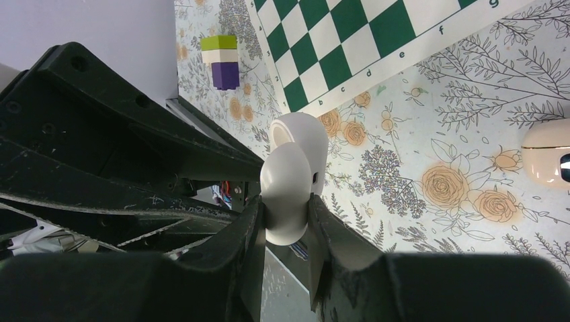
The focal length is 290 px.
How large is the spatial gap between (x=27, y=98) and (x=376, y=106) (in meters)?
0.266

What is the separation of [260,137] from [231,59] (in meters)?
0.132

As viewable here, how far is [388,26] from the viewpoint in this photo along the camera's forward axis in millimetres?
262

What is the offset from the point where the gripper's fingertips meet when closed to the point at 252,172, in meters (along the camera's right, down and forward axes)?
(-0.019, -0.013, 0.018)

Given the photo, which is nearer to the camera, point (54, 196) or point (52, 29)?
point (54, 196)

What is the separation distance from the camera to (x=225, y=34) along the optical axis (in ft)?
1.563

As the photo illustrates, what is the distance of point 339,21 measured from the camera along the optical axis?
11.85 inches

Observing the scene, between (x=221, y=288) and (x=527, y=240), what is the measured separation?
0.259 m

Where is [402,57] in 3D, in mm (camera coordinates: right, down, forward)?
(103, -96, 259)

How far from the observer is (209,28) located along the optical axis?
0.510m

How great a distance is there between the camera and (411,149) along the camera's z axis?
10.84 inches

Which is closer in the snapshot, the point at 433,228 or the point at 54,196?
the point at 54,196

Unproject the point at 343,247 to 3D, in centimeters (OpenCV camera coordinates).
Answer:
(1.5, 2.3, 8.0)

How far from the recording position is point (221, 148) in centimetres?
16.0

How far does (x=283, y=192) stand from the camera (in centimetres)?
12.2

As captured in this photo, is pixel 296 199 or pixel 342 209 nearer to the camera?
pixel 296 199

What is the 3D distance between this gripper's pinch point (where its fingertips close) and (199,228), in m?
0.054

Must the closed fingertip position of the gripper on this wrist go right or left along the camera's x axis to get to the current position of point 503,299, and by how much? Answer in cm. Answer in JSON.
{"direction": "right", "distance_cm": 2.3}

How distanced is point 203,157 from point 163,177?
4.6 cm

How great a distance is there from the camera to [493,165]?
22.6cm

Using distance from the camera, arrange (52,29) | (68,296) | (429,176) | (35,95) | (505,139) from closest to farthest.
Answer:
(68,296) < (35,95) < (505,139) < (429,176) < (52,29)

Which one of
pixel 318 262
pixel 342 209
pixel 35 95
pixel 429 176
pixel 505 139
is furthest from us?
pixel 342 209

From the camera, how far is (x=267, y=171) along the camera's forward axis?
0.393 ft

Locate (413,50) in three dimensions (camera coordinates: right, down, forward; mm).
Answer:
(109, -99, 251)

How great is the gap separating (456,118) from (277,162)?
7.50 inches

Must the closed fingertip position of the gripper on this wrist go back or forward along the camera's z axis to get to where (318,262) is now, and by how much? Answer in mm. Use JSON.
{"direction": "back", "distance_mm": 60}

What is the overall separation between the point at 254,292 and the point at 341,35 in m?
0.280
